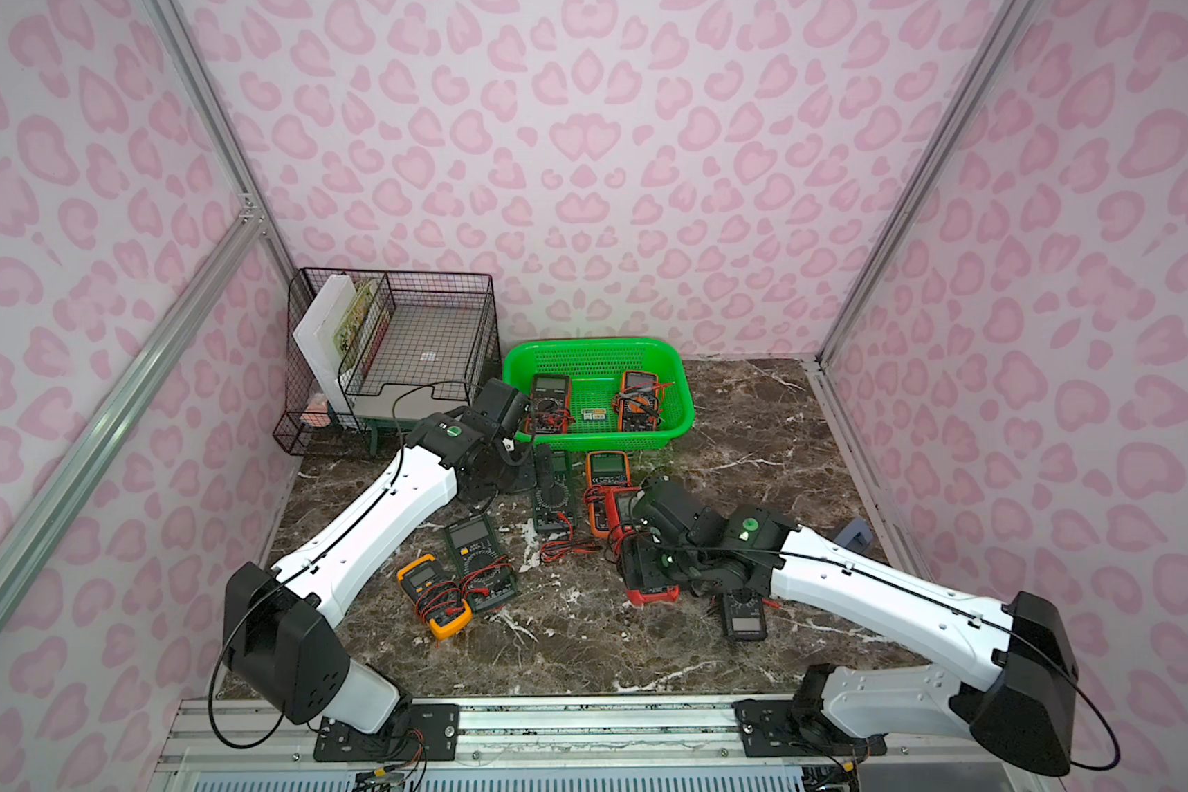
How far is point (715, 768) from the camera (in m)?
0.724
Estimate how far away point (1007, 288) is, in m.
0.791
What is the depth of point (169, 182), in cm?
76.1
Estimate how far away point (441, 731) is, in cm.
74.8
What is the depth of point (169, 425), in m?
0.769
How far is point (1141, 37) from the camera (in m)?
0.606
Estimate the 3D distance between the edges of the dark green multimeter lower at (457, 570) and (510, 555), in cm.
9.2
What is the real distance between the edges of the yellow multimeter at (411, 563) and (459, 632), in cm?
14.6
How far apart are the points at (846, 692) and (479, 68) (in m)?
1.002
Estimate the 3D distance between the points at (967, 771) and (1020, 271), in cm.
72.2
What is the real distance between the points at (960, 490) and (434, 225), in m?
1.059
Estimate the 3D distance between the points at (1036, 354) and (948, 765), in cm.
59.8
